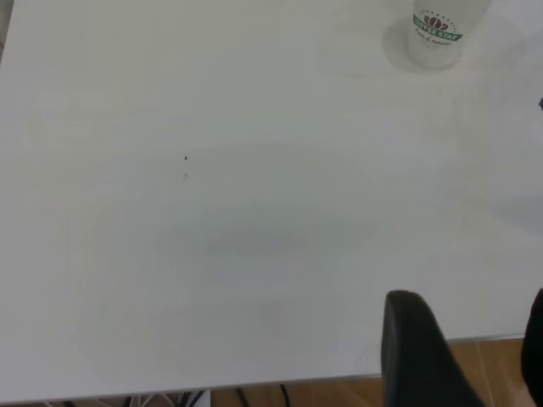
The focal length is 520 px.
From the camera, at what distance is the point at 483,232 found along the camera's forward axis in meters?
0.512

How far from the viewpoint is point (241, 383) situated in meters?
0.458

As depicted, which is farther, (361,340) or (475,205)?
(475,205)

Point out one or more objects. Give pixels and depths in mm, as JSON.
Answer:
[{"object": "brown floor", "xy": [339, 392], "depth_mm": 1373}]

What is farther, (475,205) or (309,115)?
(309,115)

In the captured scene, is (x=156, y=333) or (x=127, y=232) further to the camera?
(x=127, y=232)

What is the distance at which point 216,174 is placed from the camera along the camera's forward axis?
54.6 cm

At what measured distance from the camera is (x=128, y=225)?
0.524 m

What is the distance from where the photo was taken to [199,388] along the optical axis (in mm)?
461

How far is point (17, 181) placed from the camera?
0.548 metres

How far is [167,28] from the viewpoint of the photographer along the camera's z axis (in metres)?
0.631

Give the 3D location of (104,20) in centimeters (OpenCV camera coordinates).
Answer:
(-21.0, -23.0, 63.8)

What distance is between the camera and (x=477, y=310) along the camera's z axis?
480mm

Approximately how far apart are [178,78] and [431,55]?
0.931 ft

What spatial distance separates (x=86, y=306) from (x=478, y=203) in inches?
15.50

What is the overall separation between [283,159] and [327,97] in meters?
0.093

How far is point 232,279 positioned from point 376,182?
178 mm

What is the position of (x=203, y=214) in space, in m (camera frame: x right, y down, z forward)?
(-0.075, 0.005, 0.528)
